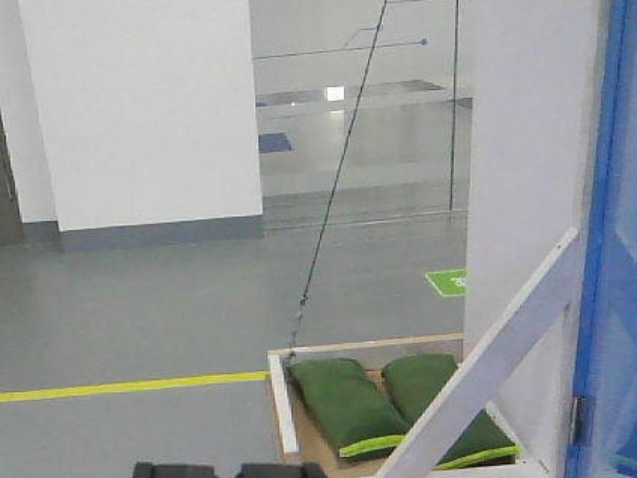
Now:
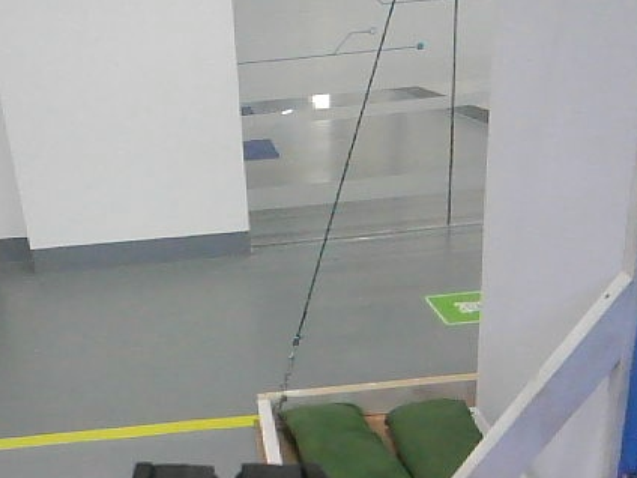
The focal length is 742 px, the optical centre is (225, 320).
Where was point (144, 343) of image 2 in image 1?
[166, 313]
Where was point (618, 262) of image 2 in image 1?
[568, 217]
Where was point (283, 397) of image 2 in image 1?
[291, 353]
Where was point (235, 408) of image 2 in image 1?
[248, 365]
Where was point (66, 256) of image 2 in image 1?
[93, 237]
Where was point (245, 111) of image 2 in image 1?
[263, 103]
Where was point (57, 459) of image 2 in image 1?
[91, 406]
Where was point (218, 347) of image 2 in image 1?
[234, 316]
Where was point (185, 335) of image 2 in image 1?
[203, 306]
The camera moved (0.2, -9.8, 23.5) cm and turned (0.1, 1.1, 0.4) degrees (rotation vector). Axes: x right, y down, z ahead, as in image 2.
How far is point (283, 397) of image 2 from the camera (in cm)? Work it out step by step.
Match in image 1: (291, 353)
Lens distortion: small
With the camera's turn undone = (291, 353) rotated by (-0.1, -1.1, -0.4) degrees = (277, 354)
Parallax in y = 354 - 397 = -43 px
Pixels from centre = 354 - 320 = 34 px
Depth = (focal length * move down - pixels from centre * move ahead) / parallax = (742 * (-9.8) - 34 * 23.5) / (-43) = (-7271.6 - 799) / (-43) = -8070.6 / (-43) = 187.7 cm
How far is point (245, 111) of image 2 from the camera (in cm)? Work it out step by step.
Match in image 1: (263, 103)
Lens distortion: small
With the camera's turn undone = (263, 103) rotated by (-0.1, -1.1, -0.4) degrees = (247, 104)
Parallax in y = 104 - 111 = -7 px, too small to triangulate
Estimated depth ~ 315.8 cm
